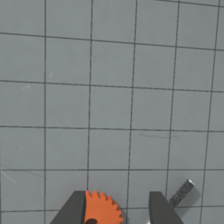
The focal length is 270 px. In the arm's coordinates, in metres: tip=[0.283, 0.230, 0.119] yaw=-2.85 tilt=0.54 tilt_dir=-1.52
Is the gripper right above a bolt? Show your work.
Bolt: at (176, 197)
Going straight down, the gripper lands at: (109, 177)
Gap right in the image ≈ 0.040 m
Gap up in the image ≈ -0.012 m
Image right, in the arm's axes = (cos(yaw), sin(yaw)) = (cos(-2.85), sin(-2.85)) = (-0.958, -0.287)
Image up, in the arm's axes = (-sin(yaw), cos(yaw)) = (0.287, -0.958)
Move = gap right · image right + gap up · image up = 0.040 · (-0.958, -0.287) + (-0.012) · (0.287, -0.958) = (-0.042, 0.000) m
Goal = tip + move = (0.283, 0.230) + (-0.042, 0.000) = (0.241, 0.230) m
Distance to move = √((-0.042)² + 0.000²) = 0.042 m
Lined up (within 0.02 m)? 0.042 ≥ 0.02, so no
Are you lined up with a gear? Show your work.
Gear: at (104, 223)
Going straight down, the gripper lands at: (109, 177)
Gap right in the image ≈ -0.005 m
Gap up in the image ≈ -0.027 m
Image right, in the arm's axes = (cos(yaw), sin(yaw)) = (cos(-2.85), sin(-2.85)) = (-0.958, -0.287)
Image up, in the arm's axes = (-sin(yaw), cos(yaw)) = (0.287, -0.958)
Move = gap right · image right + gap up · image up = -0.005 · (-0.958, -0.287) + (-0.027) · (0.287, -0.958) = (-0.003, 0.027) m
Goal = tip + move = (0.283, 0.230) + (-0.003, 0.027) = (0.280, 0.257) m
Distance to move = √((-0.003)² + 0.027²) = 0.027 m
Lined up (within 0.02 m)? 0.027 ≥ 0.02, so no
